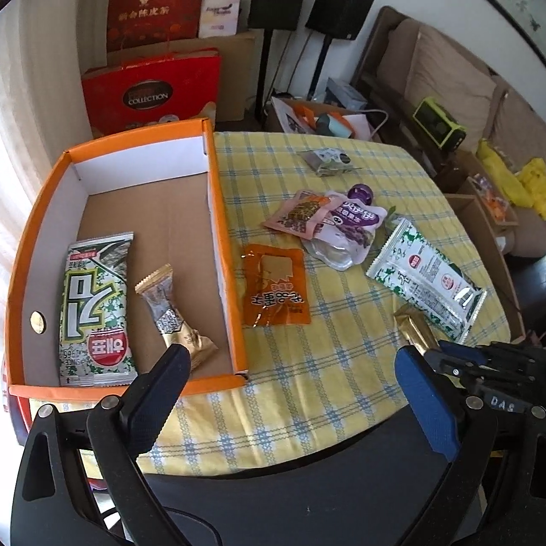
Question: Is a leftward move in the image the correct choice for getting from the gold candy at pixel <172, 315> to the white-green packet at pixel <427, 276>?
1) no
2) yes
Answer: 1

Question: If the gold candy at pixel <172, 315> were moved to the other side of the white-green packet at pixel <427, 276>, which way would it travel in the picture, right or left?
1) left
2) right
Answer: 2

